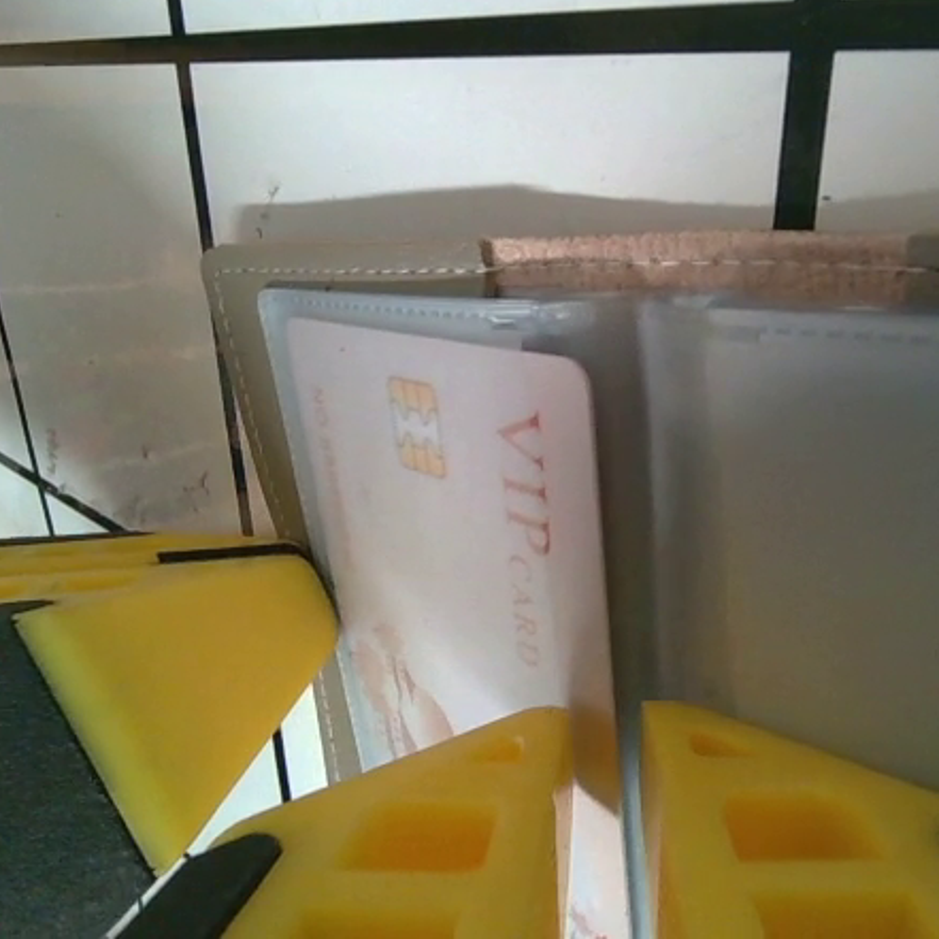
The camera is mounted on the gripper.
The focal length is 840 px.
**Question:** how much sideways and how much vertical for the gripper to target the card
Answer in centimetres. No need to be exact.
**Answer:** 2 left, 3 up

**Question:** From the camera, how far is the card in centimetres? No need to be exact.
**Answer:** 9

